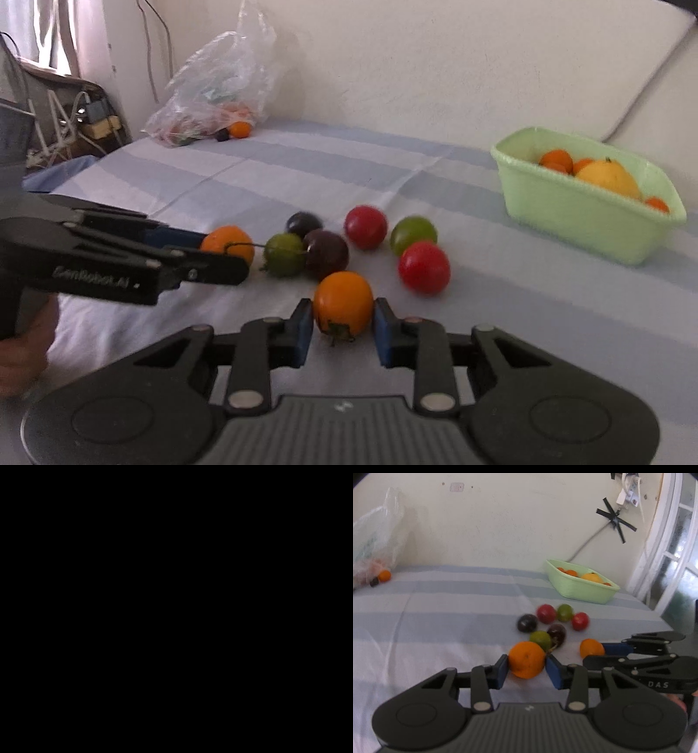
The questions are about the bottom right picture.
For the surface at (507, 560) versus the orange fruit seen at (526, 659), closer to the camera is the orange fruit seen at (526, 659).
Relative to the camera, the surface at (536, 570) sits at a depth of 481 millimeters.
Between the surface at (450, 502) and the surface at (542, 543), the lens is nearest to the surface at (450, 502).
